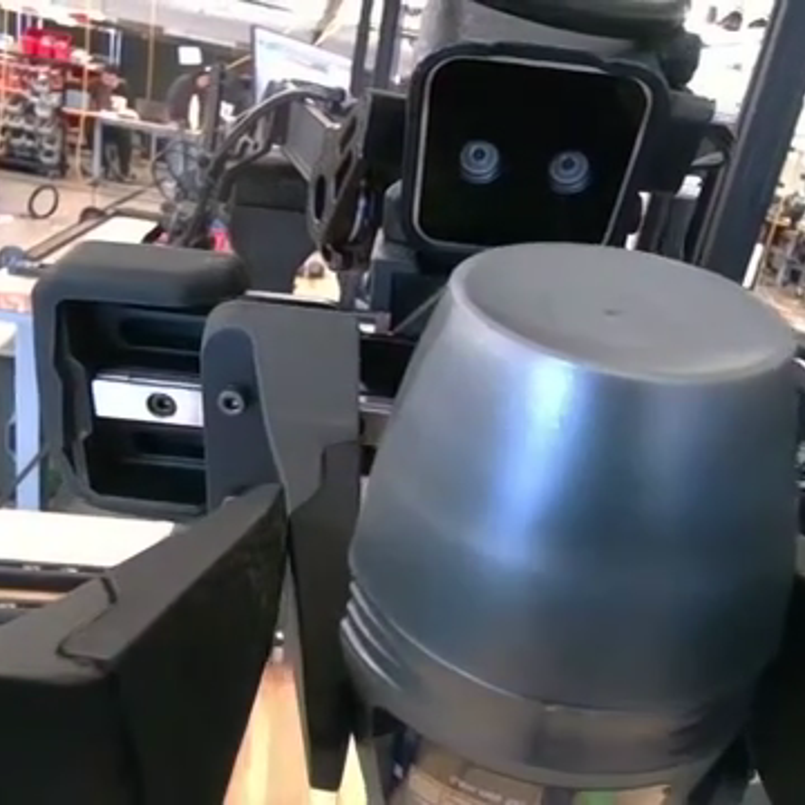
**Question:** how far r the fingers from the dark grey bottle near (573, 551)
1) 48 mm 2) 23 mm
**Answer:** 1) 48 mm

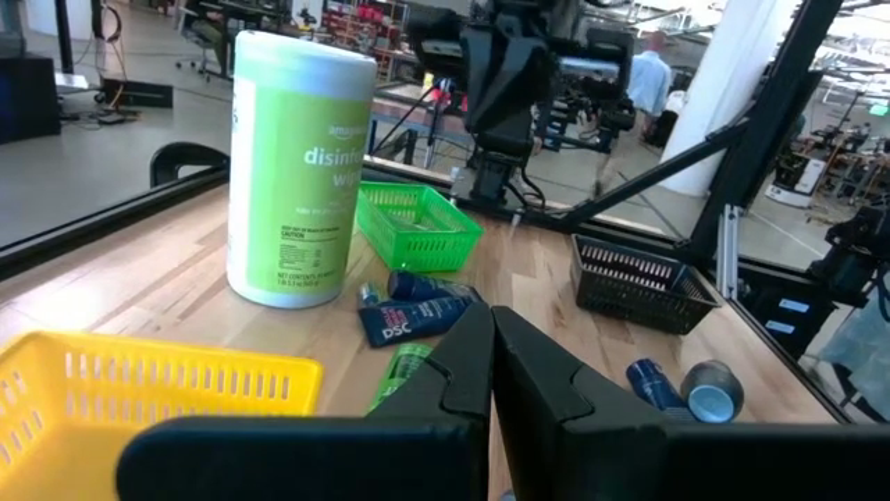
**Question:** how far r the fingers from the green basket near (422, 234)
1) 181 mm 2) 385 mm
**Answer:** 2) 385 mm

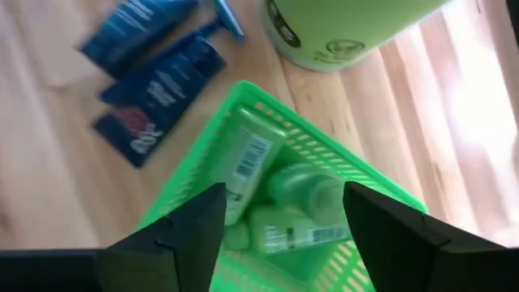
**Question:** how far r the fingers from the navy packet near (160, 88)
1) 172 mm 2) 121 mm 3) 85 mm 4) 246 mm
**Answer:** 2) 121 mm

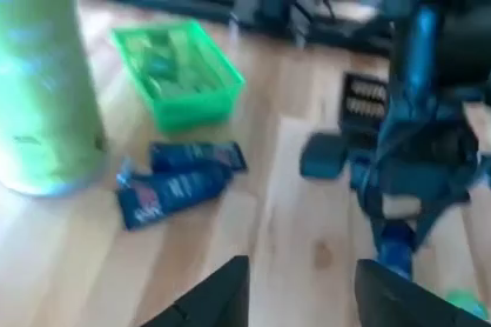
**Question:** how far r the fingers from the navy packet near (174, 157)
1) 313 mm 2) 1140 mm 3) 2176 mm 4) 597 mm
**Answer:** 1) 313 mm

